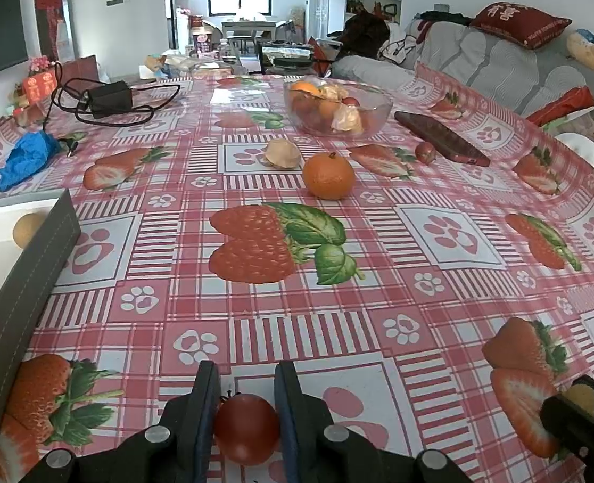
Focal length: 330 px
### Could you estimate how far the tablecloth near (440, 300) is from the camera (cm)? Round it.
17 cm.

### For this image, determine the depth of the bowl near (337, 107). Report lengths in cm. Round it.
32 cm.

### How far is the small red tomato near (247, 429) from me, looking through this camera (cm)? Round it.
9 cm.

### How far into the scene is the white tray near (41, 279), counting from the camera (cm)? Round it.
13 cm.

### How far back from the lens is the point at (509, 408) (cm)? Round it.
12 cm.

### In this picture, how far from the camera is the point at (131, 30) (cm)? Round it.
342 cm.

